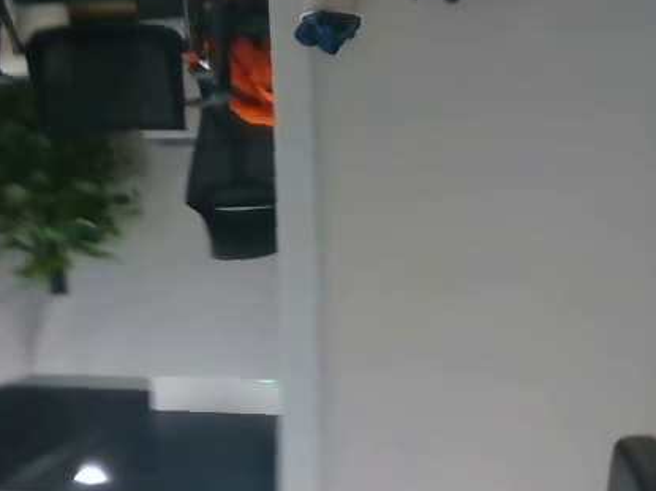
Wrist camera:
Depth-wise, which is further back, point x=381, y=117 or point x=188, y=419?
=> Point x=188, y=419 is deeper.
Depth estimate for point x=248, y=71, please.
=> Approximately 11.3 ft.
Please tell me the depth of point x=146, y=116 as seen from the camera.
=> It's 9.8 ft away.
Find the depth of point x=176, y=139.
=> The depth is 19.7 ft.
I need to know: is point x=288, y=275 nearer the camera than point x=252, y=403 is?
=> Yes
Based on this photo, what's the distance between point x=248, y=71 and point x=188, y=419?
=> Somewhere around 10.9 ft.
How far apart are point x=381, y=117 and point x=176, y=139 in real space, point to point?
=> My estimate is 15.2 ft.
